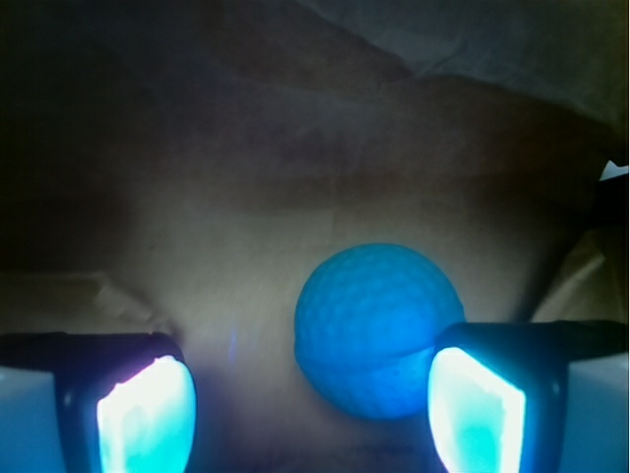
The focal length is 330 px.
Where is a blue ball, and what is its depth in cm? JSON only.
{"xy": [375, 305], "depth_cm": 6.9}
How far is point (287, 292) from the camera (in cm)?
9.7
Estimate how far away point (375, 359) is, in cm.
6.6
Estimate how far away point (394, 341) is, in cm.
6.6
